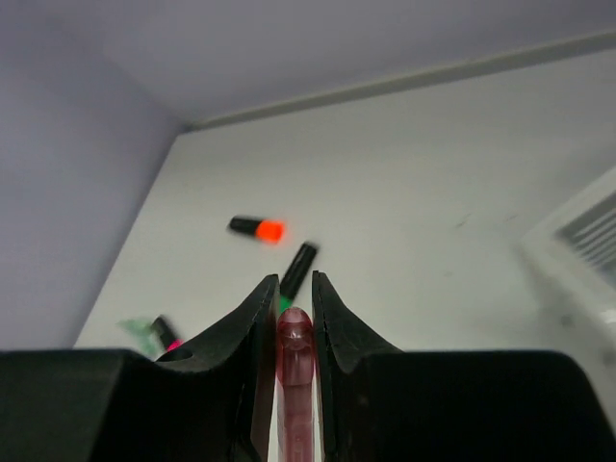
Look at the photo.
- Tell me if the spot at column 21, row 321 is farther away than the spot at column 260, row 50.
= Yep
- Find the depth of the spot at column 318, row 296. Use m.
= 0.116
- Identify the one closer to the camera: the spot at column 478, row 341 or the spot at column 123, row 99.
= spot at column 478, row 341
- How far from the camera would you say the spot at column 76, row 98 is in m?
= 0.702
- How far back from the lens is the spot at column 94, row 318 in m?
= 0.702
